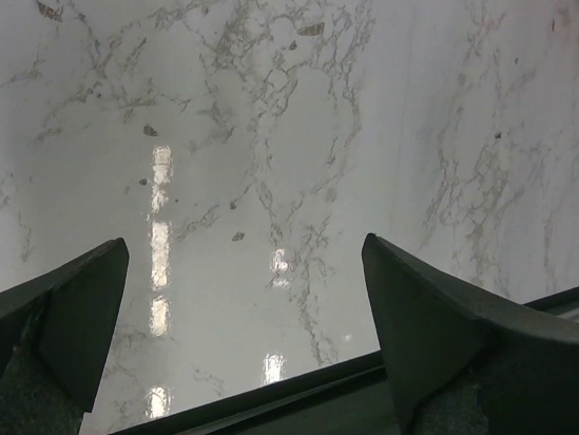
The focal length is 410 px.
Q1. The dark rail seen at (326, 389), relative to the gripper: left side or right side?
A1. right

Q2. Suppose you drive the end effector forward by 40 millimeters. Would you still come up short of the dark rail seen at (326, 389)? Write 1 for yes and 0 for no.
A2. 0

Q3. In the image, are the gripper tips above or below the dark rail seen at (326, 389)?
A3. above

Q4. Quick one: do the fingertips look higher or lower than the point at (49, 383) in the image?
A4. higher

